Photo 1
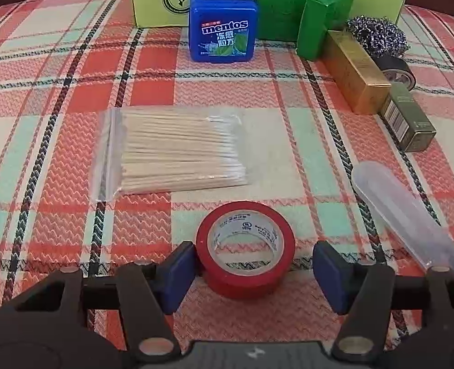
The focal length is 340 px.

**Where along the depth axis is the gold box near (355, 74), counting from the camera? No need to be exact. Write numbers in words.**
two hundred thirty-five millimetres

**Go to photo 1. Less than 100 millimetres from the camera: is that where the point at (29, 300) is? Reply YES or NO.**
YES

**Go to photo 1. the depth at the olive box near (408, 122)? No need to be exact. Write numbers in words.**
two hundred fifteen millimetres

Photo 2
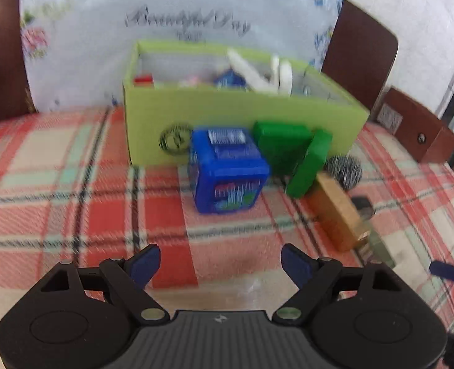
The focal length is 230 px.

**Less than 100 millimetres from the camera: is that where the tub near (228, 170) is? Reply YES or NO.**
NO

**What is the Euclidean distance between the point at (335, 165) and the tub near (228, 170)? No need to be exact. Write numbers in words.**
one hundred thirty-eight millimetres

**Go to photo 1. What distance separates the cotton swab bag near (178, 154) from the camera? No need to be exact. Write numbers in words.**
two hundred eleven millimetres

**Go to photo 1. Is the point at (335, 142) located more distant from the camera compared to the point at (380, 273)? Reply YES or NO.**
YES

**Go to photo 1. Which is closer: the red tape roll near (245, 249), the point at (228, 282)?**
the point at (228, 282)

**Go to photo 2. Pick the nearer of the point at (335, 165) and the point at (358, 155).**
the point at (335, 165)

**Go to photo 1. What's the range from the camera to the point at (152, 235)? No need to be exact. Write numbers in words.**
one hundred seventy-seven millimetres

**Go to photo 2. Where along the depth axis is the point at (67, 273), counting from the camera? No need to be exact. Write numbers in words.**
seventy-one millimetres

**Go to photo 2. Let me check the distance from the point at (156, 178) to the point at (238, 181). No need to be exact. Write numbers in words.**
eighty-five millimetres

